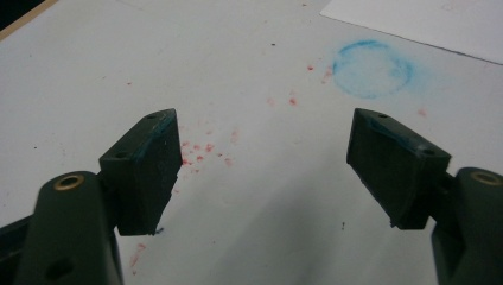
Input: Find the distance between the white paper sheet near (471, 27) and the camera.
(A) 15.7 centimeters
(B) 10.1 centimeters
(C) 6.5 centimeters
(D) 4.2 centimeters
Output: (A) 15.7 centimeters
